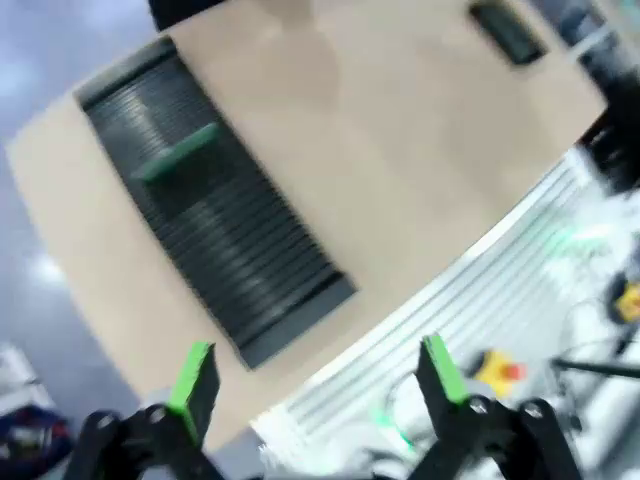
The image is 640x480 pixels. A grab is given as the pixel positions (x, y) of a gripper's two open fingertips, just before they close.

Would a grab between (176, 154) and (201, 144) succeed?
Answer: No

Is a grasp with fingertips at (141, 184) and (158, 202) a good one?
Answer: No

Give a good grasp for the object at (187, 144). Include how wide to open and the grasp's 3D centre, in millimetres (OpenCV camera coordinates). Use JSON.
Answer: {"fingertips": [[174, 145], [184, 169]], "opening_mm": 41, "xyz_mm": [-192, -121, 463]}

